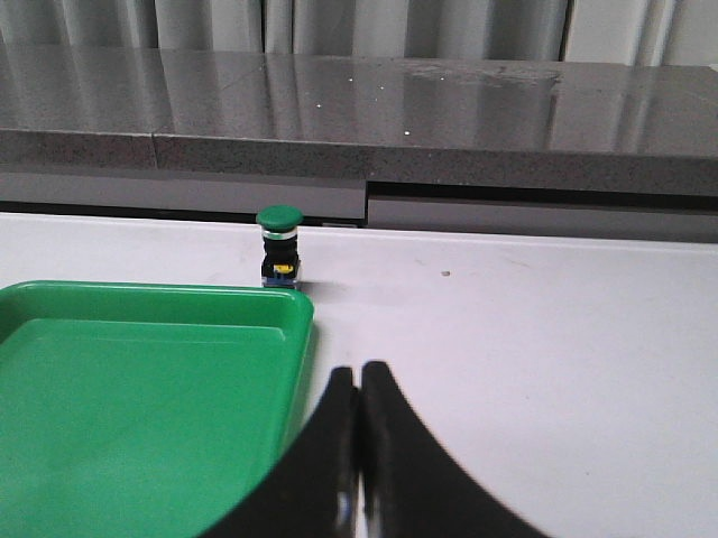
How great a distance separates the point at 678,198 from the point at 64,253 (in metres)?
0.63

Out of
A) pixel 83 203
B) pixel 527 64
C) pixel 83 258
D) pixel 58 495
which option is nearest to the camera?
pixel 58 495

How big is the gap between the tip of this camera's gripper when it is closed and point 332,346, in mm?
308

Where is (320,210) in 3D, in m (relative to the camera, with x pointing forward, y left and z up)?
(0.615, 0.039, 0.051)

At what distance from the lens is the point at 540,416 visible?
0.36 meters

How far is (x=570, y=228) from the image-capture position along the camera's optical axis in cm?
60.3

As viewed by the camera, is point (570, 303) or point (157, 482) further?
point (570, 303)

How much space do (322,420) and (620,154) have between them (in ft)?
1.79

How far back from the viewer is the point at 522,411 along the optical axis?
1.200 feet

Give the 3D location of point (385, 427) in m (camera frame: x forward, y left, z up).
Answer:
(0.086, -0.005, -0.027)

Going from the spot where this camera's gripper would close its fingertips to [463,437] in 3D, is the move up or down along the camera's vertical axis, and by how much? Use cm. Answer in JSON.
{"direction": "down", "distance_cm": 8.1}

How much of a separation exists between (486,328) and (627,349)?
4.17 inches

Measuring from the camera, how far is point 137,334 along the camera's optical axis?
433 millimetres

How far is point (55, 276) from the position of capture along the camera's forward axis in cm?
51.0

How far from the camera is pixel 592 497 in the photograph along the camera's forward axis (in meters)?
0.31

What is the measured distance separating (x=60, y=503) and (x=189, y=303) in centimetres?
17.3

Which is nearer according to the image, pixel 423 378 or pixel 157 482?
pixel 157 482

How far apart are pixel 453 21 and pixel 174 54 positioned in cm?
55.1

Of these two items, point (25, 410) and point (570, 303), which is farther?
point (570, 303)

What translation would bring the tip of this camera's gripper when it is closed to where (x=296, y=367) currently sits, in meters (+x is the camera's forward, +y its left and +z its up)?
(0.248, 0.042, -0.041)

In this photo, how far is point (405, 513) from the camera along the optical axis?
0.07m

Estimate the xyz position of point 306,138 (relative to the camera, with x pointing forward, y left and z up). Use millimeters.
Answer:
(577, 51, 123)

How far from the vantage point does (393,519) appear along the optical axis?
0.210 ft

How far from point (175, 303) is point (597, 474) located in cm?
31.9

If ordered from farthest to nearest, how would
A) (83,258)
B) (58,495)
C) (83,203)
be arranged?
(83,203) → (83,258) → (58,495)

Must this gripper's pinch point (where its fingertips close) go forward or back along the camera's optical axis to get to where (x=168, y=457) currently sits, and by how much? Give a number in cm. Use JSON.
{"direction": "forward", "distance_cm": 21.0}

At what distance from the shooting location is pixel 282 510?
0.07m
